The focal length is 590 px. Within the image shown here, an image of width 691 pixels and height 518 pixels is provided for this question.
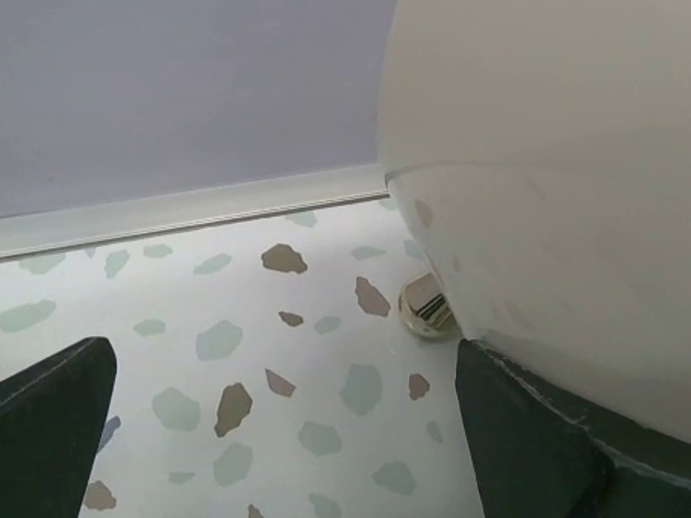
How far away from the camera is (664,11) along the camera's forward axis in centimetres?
8.2

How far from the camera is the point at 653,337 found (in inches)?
3.61

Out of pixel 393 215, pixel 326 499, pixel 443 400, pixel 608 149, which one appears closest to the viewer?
pixel 608 149

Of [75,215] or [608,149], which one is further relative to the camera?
[75,215]

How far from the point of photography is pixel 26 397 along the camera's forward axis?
101 millimetres

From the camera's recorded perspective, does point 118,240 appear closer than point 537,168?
No

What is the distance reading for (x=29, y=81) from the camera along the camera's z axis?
0.702 ft

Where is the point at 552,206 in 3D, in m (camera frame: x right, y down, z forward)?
(0.036, -0.009, 0.104)

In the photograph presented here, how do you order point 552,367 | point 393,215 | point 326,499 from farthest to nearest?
1. point 393,215
2. point 326,499
3. point 552,367

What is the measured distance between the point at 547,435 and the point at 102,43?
0.657 ft

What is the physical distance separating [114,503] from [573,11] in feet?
0.622

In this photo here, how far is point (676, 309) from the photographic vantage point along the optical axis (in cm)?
8.8

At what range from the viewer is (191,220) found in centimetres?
25.9

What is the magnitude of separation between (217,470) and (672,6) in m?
0.184

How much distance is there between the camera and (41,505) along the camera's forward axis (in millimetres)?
107

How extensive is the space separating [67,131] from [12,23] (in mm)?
50

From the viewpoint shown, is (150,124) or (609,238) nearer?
(609,238)

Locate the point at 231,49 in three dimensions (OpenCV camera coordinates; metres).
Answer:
(-0.046, -0.084, 0.235)

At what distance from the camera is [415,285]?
25.7 centimetres

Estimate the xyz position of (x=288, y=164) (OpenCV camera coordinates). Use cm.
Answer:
(-2.8, -4.7, 29.2)

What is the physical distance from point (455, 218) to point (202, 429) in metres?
0.127

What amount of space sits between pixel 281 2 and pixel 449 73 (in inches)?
4.93

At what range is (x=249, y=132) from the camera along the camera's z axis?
10.74 inches
